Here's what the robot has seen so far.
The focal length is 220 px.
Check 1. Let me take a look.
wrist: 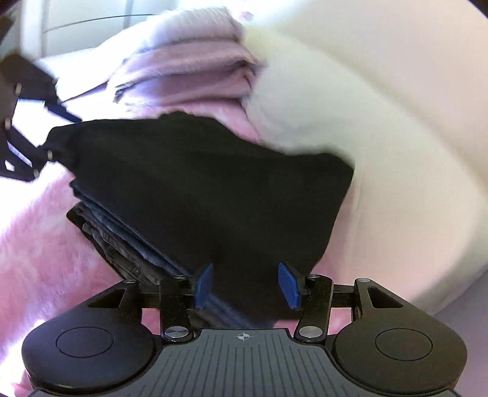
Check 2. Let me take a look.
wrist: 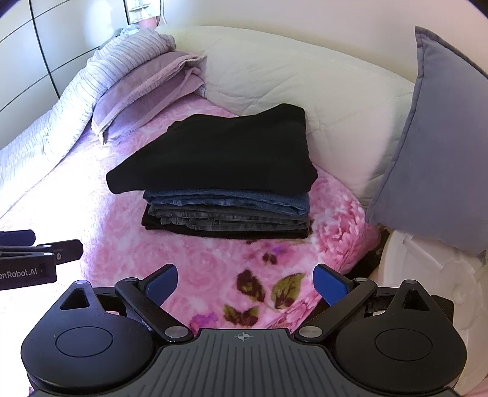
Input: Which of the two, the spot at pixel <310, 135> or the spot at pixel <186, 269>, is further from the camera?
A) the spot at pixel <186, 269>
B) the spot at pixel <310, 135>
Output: B
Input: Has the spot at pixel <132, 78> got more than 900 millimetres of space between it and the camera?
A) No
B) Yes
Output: A
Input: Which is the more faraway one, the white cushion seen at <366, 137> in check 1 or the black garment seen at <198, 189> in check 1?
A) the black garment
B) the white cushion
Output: B
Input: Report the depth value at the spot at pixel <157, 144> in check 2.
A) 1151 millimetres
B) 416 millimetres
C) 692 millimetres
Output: B
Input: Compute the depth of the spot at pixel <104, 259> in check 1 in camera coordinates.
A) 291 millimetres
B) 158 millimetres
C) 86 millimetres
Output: A
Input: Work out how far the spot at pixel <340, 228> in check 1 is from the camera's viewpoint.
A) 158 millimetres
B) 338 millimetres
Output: B
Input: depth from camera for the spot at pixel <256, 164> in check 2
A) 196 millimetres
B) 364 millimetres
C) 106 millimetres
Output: B
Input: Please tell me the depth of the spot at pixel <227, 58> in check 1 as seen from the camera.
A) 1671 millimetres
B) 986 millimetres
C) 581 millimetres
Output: C
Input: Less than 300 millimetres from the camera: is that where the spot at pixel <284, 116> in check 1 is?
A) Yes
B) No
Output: B
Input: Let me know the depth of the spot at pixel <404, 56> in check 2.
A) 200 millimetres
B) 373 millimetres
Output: B
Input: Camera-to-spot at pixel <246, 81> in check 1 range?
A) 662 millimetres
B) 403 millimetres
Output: A
